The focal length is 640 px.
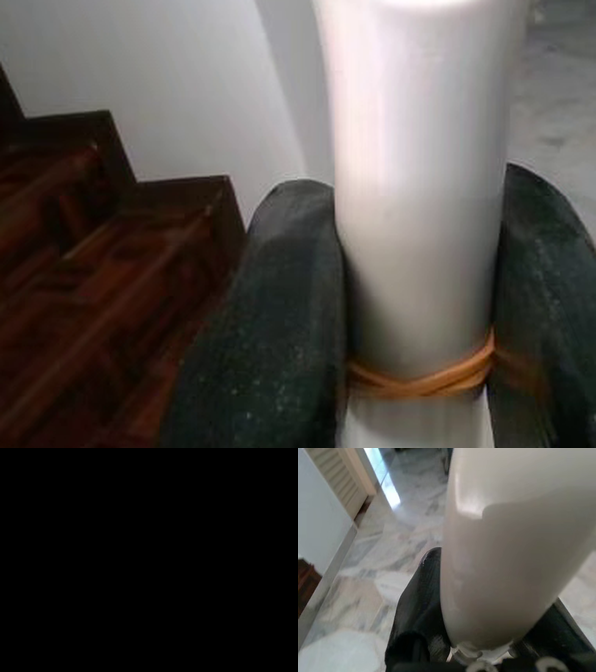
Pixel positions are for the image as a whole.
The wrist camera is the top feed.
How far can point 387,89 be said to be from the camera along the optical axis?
0.062m

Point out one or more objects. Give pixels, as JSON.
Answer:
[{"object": "white ring-topped broom handle", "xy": [425, 30]}]

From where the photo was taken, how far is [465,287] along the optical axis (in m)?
0.073

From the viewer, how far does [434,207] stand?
67 millimetres

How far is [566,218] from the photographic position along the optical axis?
0.076m

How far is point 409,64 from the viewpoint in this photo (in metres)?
0.060

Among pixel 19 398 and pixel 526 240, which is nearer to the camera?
pixel 526 240

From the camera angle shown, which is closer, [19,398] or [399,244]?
[399,244]

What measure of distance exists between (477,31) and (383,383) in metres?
0.045

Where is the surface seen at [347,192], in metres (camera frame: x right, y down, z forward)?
(0.006, -0.004, 0.071)

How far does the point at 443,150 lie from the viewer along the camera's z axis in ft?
0.210

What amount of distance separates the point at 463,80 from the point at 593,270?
2.5 centimetres

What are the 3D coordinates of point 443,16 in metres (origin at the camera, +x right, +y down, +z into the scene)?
(0.014, -0.020, 0.058)

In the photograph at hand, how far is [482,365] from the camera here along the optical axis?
0.080m

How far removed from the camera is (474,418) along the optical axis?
88 millimetres

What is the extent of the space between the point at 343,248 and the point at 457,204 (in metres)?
0.016

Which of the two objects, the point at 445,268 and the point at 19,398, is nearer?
the point at 445,268

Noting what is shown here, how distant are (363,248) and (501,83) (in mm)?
24
